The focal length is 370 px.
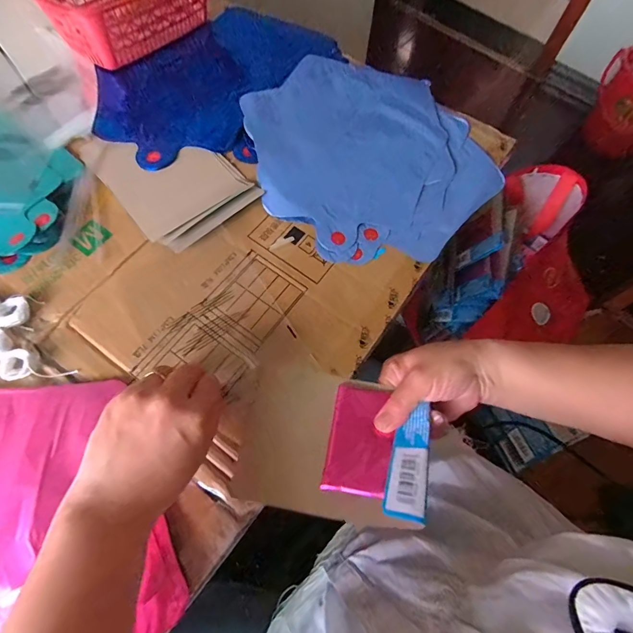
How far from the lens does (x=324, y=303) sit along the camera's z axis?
1.198 ft

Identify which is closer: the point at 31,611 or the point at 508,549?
the point at 31,611

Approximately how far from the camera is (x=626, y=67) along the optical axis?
137.8 centimetres

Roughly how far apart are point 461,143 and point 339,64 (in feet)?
0.62

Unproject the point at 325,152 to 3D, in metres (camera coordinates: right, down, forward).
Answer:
(0.010, -0.189, 0.426)

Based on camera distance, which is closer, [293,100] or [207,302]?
[207,302]

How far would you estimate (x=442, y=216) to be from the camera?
406 millimetres

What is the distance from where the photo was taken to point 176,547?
0.28 meters

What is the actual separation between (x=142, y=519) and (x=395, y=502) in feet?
0.53

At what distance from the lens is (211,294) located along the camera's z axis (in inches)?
14.19

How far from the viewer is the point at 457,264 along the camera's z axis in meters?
0.63

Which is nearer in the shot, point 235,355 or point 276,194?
point 235,355

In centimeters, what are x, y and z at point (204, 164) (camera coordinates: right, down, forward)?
(-12.6, -17.2, 41.8)

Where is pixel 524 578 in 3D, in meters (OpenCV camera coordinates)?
(0.135, 0.170, 0.240)

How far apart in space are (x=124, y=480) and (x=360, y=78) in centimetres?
51.0

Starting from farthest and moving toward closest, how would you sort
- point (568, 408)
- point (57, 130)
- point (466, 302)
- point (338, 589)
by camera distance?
1. point (466, 302)
2. point (57, 130)
3. point (338, 589)
4. point (568, 408)

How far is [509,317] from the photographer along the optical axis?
27.45 inches

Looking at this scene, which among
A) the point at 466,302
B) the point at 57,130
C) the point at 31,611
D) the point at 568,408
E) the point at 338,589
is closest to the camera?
the point at 31,611

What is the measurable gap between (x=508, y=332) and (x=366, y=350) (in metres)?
0.48

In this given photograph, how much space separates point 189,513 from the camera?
11.42 inches

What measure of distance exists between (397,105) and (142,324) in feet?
1.29

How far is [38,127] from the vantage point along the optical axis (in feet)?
1.42

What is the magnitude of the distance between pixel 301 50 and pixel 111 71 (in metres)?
0.25
